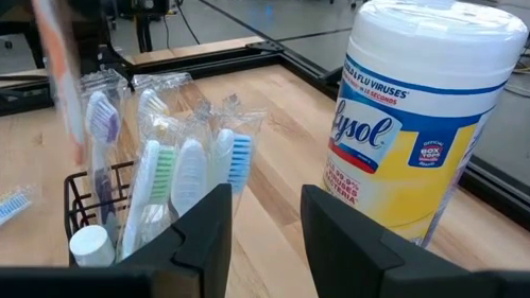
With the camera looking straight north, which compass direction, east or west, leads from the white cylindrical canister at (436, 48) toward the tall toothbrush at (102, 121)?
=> west
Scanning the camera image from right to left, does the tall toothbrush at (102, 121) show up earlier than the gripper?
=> no
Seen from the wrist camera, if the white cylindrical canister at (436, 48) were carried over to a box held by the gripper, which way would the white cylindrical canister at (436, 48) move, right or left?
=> left
